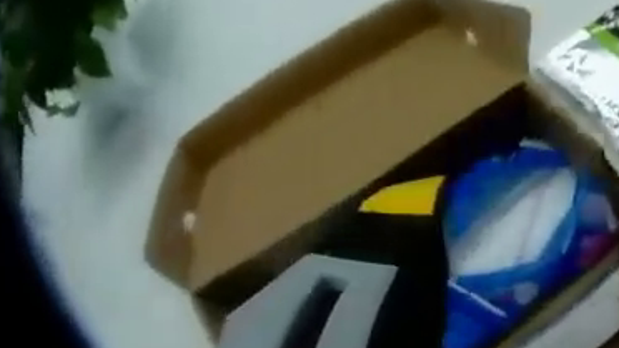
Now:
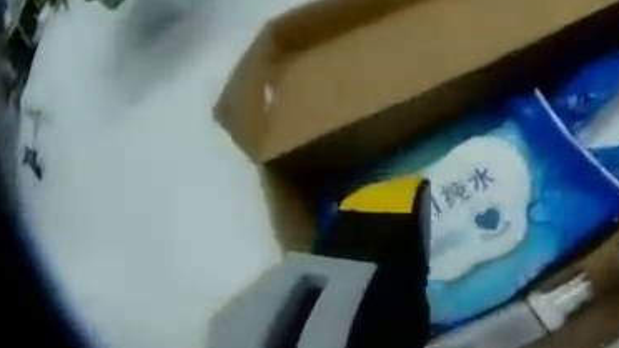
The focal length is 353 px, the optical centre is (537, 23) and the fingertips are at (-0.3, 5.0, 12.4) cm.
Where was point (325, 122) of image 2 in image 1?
[243, 248]
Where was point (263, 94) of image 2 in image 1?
[183, 222]
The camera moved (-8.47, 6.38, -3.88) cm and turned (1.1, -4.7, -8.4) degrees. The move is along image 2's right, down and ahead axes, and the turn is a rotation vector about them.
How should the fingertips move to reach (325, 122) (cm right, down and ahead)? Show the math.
In image 1: (243, 248)
Lens distortion: too large to triangulate
Depth by eye ≈ 16.2 cm
Right of the camera ≈ -11.6 cm
Down from the camera ≈ 5.4 cm
Offset = (right, down, depth) - fingertips = (-11.6, 5.4, 16.2) - (-0.3, 5.0, 12.4) = (-11.3, 0.4, 3.8) cm
Between the fingers? no
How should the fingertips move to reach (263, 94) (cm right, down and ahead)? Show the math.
In image 1: (183, 222)
Lens distortion: too large to triangulate
Depth by eye ≈ 18.6 cm
Right of the camera ≈ -19.0 cm
Down from the camera ≈ 4.9 cm
Offset = (right, down, depth) - fingertips = (-19.0, 4.9, 18.6) - (-0.3, 5.0, 12.4) = (-18.7, -0.1, 6.2) cm
Between the fingers? no
